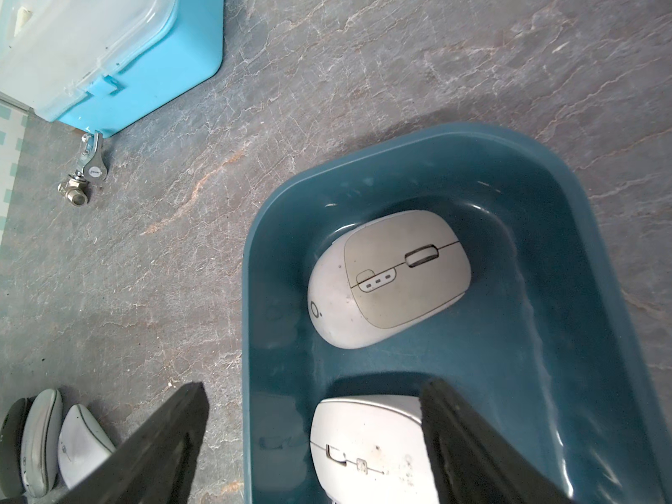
(1) If someone wants the gripper to touch the mouse, which way, right or left, should they move it in the camera's view?
Solution: Right
(2) If the left side of the image is trimmed away right up to the gripper, is the mouse removed?
Solution: No
